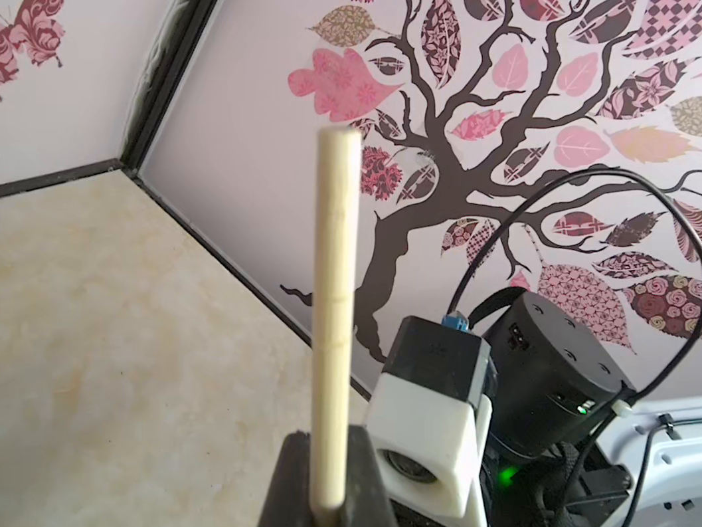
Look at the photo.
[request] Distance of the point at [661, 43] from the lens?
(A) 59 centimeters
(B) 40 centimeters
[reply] A
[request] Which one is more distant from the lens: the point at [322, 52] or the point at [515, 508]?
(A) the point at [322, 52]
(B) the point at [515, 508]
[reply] A
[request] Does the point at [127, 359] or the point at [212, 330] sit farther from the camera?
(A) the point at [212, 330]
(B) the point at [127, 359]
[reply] A
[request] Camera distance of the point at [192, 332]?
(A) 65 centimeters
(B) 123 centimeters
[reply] A
